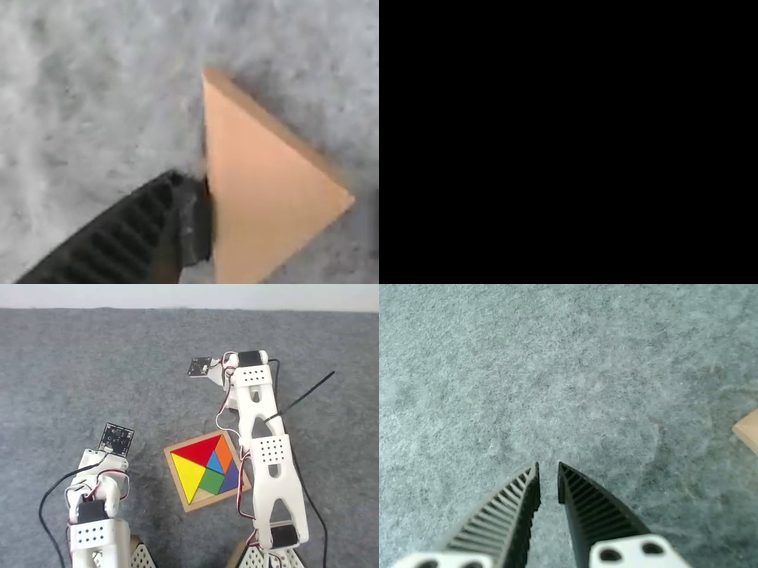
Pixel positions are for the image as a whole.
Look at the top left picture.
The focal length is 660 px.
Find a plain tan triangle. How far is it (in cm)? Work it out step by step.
Pixel: (263, 182)
Endpoints: (211, 188), (344, 180)
Size in pixels = sqrt((344 - 211)^2 + (188 - 180)^2) = 133 px
Actual size: about 2.3 cm
Depth = focal length * actual size / size in pixels = 660 * 2.3 / 133 = 11.4 cm
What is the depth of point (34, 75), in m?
0.11
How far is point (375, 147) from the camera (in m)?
0.12
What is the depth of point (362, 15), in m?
0.10
